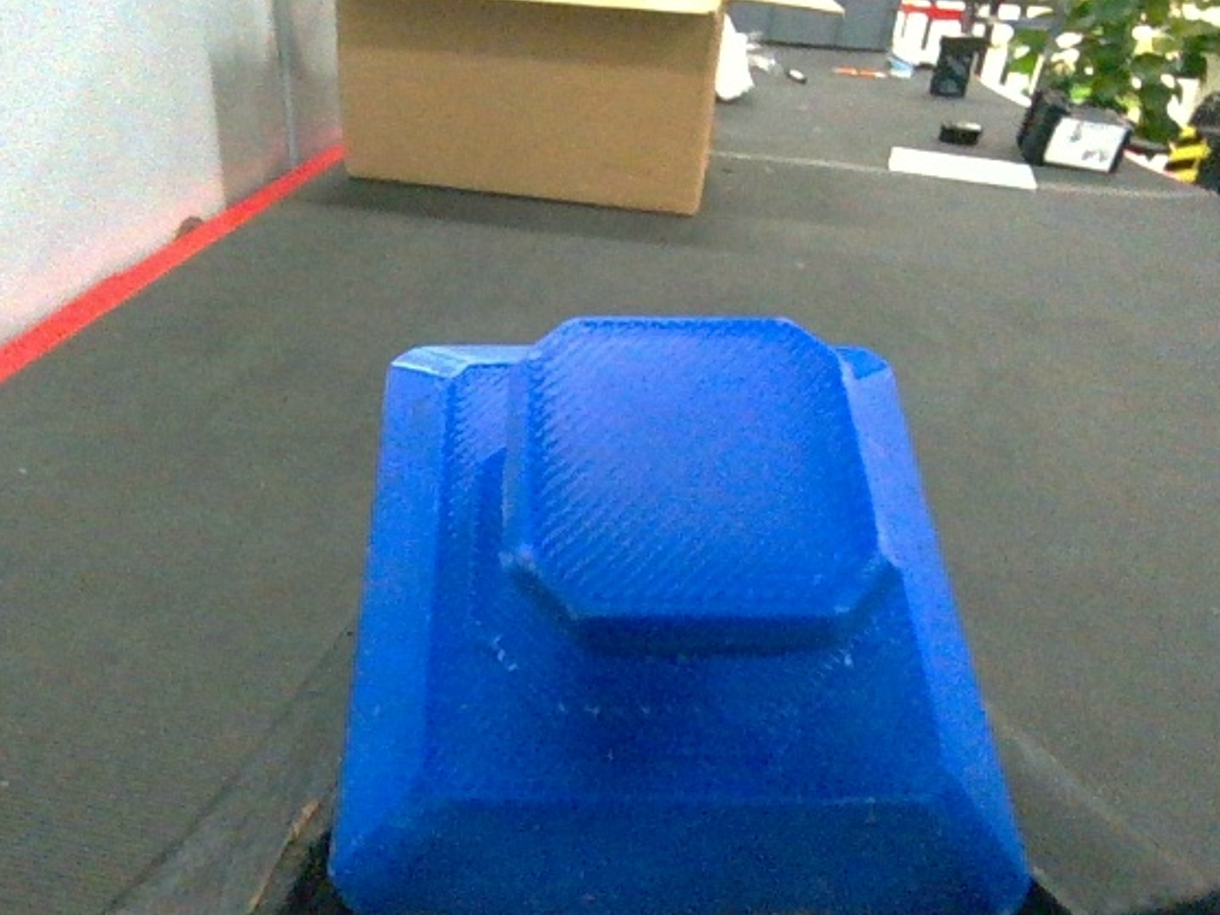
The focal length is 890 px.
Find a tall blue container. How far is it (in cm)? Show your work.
Pixel: (665, 685)
Edge pixels: (363, 618), (957, 618)
Span in the image = 957 - 363 = 594 px
Physical span: about 4.5 cm
Depth = focal length * physical span / span in the image = 890 * 4.5 / 594 = 6.7 cm
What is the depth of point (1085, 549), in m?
0.541
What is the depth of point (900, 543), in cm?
6.6
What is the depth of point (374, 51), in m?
1.070
